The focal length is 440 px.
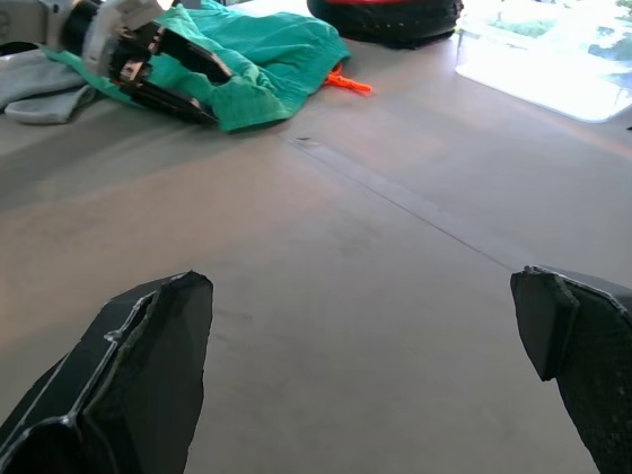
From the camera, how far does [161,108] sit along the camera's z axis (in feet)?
1.384

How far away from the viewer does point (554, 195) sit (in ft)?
1.035

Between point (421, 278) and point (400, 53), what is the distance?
381 millimetres

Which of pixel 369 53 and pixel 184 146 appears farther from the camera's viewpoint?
pixel 369 53

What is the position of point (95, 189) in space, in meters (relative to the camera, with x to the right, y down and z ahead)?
(-0.172, -0.037, 0.346)

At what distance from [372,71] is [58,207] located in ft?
1.154

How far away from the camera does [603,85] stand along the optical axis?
38.7 cm

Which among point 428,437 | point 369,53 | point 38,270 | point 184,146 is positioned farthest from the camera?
point 369,53

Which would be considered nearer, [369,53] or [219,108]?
[219,108]

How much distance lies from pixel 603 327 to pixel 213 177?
0.313 m

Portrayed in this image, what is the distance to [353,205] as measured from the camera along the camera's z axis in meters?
0.316

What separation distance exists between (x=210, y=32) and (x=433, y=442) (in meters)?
0.546

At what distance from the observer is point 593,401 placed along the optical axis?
75 millimetres

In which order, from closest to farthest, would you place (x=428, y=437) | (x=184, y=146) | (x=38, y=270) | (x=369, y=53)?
1. (x=428, y=437)
2. (x=38, y=270)
3. (x=184, y=146)
4. (x=369, y=53)

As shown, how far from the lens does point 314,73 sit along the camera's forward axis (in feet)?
1.547

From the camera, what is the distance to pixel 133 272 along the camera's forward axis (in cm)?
27.6

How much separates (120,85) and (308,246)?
0.754 feet

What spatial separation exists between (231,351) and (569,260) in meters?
0.206

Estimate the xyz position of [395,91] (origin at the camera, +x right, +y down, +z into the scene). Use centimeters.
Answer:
(8.3, -15.1, 45.9)

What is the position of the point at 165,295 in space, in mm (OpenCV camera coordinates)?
(-27, 10, 80)

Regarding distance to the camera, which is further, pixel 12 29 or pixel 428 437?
pixel 12 29

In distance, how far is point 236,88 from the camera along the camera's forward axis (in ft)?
1.280

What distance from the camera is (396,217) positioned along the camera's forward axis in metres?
0.304
